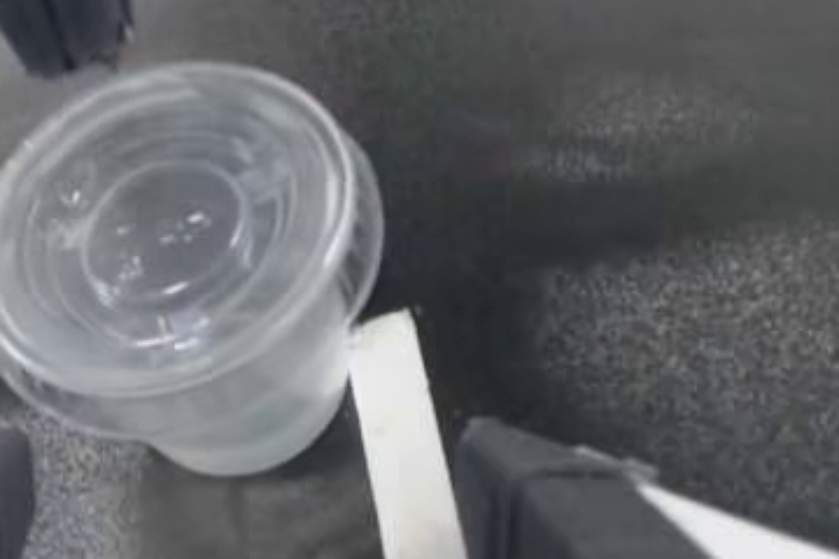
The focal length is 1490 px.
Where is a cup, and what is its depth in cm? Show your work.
Pixel: (178, 255)
Edge pixels: (113, 438), (244, 69)
Apparent span = √((244 − 113)² + (438 − 69)²) = 392 px
Physical span ≈ 4.0 cm
Depth = focal length × physical span ÷ apparent span = 1490 × 4.0 ÷ 392 = 15.2 cm
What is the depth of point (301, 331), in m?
0.14
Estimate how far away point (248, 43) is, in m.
0.21
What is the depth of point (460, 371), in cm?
17.3
